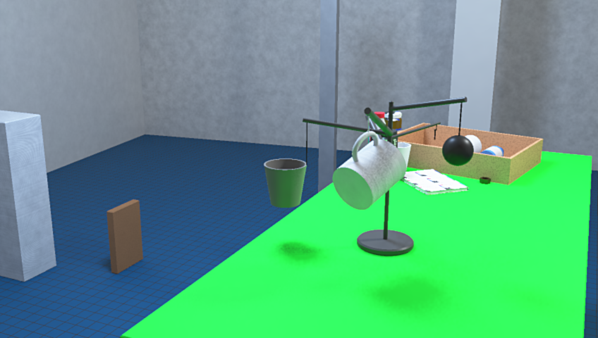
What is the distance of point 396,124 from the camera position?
6.772 feet

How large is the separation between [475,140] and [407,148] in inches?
11.51

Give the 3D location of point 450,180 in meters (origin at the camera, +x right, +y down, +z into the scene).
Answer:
(0.415, 0.032, 1.756)

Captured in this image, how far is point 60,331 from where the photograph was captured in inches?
90.20

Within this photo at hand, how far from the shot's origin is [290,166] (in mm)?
1355

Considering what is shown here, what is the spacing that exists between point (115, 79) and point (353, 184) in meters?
4.12

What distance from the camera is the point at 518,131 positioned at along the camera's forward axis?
4453 mm

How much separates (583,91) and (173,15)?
120.36 inches

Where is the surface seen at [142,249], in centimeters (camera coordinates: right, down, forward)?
(-70.6, 36.3, 288.4)

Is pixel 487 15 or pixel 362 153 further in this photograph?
pixel 487 15

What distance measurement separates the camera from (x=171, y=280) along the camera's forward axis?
2.69 metres

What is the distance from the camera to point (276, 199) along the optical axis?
130.6cm

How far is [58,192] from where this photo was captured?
12.603 feet

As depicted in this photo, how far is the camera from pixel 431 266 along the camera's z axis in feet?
4.05

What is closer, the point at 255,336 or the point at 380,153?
the point at 255,336

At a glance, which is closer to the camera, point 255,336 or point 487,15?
point 255,336

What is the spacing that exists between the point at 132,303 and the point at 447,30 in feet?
9.68
